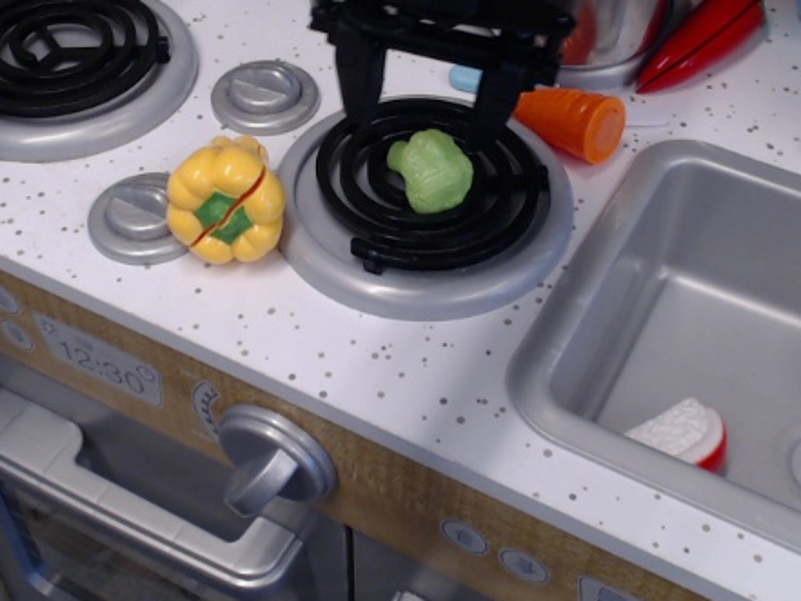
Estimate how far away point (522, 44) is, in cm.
42.3
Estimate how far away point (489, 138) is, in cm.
45.0
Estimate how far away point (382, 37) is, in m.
0.437
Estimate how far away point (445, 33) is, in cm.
43.4
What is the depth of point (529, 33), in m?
0.428
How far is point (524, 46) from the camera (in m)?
0.423
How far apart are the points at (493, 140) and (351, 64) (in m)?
0.066
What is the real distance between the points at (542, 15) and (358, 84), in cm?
7.9
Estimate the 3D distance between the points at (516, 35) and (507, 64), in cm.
1.3
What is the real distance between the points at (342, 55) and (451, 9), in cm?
5.0
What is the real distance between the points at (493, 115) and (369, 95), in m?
0.057
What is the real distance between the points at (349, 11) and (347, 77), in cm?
2.7
